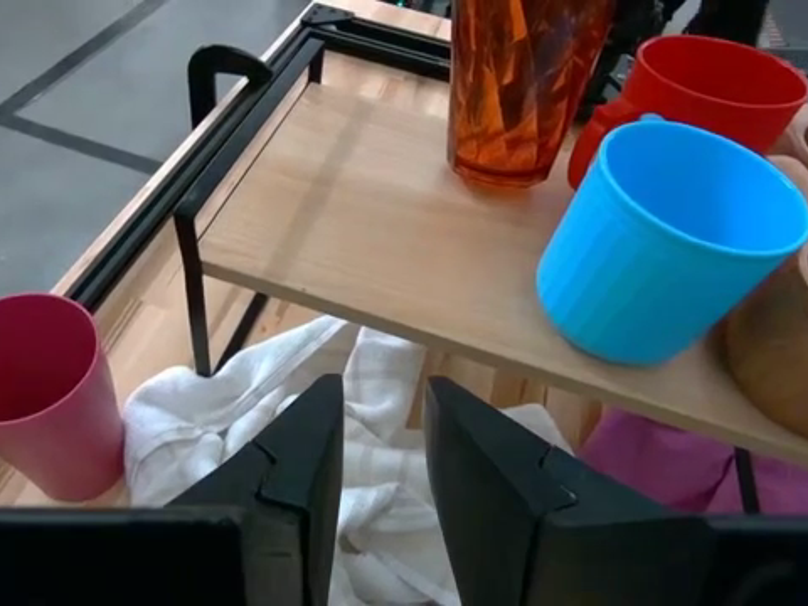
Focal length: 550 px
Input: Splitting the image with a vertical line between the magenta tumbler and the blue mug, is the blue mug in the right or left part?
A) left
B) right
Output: B
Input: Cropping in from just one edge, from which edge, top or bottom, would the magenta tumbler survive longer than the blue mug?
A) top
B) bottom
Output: A
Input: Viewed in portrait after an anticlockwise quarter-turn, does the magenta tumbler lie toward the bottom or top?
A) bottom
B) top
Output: A
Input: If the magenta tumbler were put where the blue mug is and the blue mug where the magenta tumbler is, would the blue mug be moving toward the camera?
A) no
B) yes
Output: A
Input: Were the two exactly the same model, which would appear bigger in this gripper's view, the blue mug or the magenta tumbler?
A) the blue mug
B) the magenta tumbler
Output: A
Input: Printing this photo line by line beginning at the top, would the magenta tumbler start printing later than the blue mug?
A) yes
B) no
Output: A
